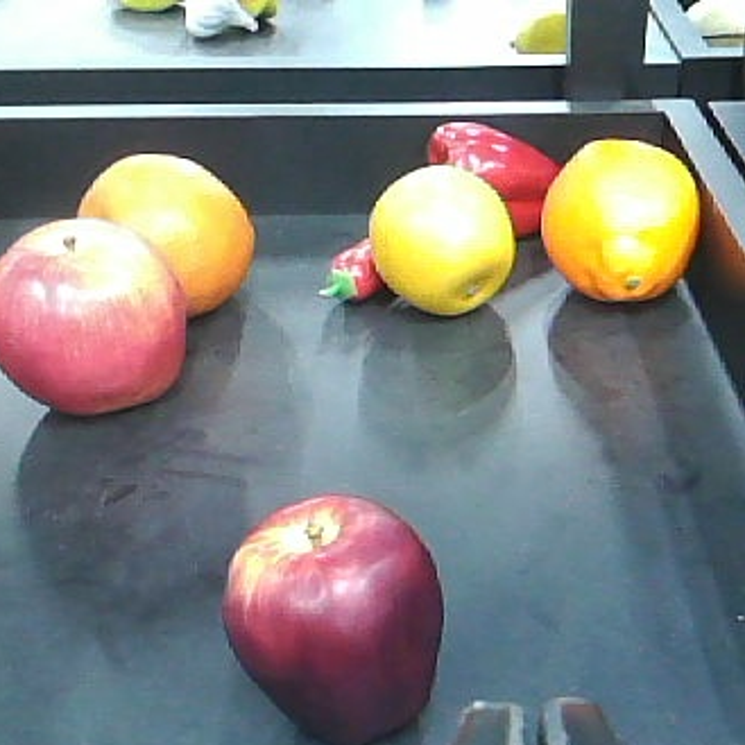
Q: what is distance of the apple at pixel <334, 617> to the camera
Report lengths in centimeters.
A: I'd estimate 35.7 cm.
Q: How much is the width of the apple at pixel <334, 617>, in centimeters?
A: roughly 8.7 cm
